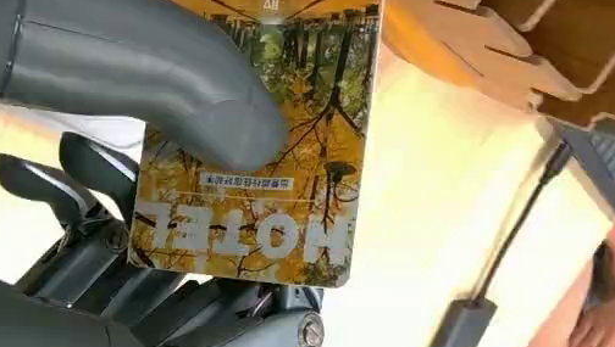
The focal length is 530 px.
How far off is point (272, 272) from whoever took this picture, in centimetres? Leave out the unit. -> 11.8
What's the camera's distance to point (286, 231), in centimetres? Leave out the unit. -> 11.8
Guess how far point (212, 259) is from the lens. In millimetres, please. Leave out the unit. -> 121
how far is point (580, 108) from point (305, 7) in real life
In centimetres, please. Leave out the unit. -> 14.6
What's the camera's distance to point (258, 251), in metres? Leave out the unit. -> 0.119
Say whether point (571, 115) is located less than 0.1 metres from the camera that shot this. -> no
